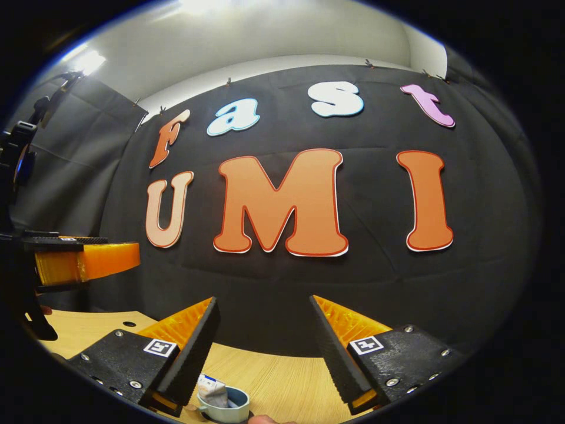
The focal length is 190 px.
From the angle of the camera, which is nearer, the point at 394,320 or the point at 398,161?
the point at 394,320

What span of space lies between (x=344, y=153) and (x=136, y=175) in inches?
37.49

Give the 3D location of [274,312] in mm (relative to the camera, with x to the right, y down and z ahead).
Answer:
(-13, 279, 407)

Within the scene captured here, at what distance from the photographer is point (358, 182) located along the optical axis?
41.9cm

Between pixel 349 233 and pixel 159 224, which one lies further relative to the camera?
pixel 159 224

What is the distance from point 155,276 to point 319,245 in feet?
1.96

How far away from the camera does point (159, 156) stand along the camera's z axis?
0.73 meters

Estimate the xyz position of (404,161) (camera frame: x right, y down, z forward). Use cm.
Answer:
(31.4, -14.7, 39.1)

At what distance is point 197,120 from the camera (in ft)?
2.33

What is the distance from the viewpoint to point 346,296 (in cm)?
37.0

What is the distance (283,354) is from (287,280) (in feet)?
0.82

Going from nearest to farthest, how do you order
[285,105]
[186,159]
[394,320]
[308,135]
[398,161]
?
1. [394,320]
2. [398,161]
3. [308,135]
4. [285,105]
5. [186,159]

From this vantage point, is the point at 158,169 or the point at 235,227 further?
the point at 158,169

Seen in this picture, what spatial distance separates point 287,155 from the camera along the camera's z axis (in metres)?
0.49

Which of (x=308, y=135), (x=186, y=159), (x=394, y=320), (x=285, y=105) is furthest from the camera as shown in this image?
(x=186, y=159)

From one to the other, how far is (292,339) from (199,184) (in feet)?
1.94

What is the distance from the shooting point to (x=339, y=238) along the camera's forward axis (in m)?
0.40

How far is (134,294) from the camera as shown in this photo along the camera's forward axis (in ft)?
1.83

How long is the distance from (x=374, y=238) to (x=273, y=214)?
0.25m

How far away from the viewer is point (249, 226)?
47.8cm

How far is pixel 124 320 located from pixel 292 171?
2.819 ft

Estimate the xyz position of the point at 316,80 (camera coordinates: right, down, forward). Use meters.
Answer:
(0.154, -0.590, 0.566)

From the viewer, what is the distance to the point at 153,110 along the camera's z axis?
103.6 centimetres
